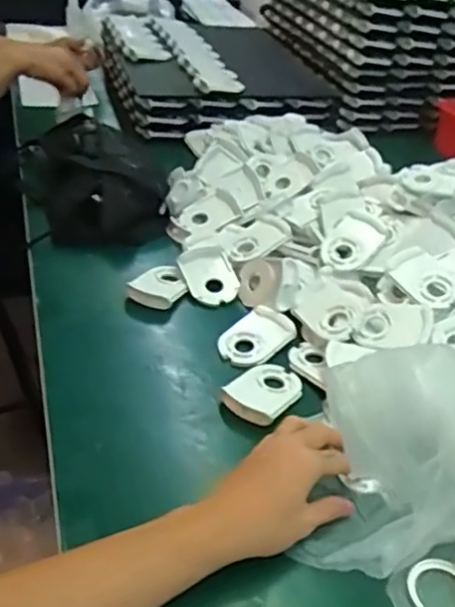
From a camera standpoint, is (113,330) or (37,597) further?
(113,330)

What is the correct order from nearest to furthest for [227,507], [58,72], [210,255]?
1. [227,507]
2. [210,255]
3. [58,72]

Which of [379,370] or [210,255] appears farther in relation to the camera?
[210,255]

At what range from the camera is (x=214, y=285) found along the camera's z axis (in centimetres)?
74.4

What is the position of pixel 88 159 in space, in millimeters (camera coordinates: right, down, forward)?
(-188, -193, 878)

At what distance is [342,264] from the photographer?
2.458 feet

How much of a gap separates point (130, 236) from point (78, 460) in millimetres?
393

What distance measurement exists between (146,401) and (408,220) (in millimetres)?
404

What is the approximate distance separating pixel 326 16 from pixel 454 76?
280 millimetres

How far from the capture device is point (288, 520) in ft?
1.470

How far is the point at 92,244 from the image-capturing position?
0.830 metres

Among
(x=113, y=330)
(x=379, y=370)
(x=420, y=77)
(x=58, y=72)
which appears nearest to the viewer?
(x=379, y=370)

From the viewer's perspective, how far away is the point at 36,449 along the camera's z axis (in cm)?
147.3

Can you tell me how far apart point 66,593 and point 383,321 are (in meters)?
0.418

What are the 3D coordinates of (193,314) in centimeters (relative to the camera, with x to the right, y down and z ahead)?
(-3.7, 1.4, 71.8)

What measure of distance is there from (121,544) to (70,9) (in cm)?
157.4

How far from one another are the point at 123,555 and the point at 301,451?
6.07 inches

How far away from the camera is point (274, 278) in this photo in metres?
0.706

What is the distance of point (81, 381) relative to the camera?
612 millimetres

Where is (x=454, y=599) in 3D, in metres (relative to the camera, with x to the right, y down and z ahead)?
(0.167, 0.217, 0.443)

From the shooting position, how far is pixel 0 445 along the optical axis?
1.484 meters

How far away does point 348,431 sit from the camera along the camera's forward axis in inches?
17.65

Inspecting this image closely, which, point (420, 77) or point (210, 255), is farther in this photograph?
point (420, 77)
